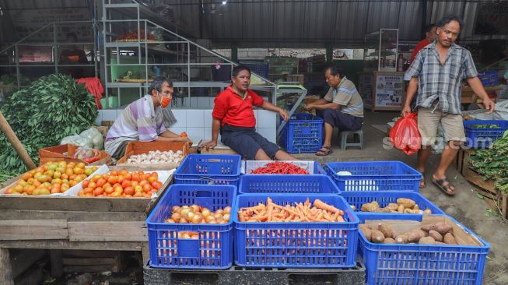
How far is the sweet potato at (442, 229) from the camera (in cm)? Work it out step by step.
Edge pixels: (433, 226), (452, 230)
Real span: about 12.7 cm
Span in pixels = sqrt((452 - 433)^2 + (230 - 226)^2) = 19 px
Focal length: about 390 px
Distance = focal length * real span / span in pixels = 390 * 12.7 / 19 = 260.7 cm
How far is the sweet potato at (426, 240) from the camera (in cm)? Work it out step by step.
Edge pixels: (418, 242), (436, 242)
Real span: about 11.7 cm
Span in pixels = 436 - 418 = 18 px
Distance = focal length * real span / span in pixels = 390 * 11.7 / 18 = 253.5 cm
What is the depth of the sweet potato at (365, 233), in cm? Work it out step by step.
Edge pixels: (359, 225), (371, 238)
Real span: about 11.8 cm
Span in pixels = sqrt((371 - 359)^2 + (238 - 225)^2) = 18 px
Distance = focal length * real span / span in pixels = 390 * 11.8 / 18 = 255.7 cm
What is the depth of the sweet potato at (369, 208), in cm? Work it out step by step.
Edge pixels: (360, 207), (380, 207)
Real span: about 15.0 cm
Span in pixels = 380 - 360 = 20 px
Distance = focal length * real span / span in pixels = 390 * 15.0 / 20 = 292.5 cm
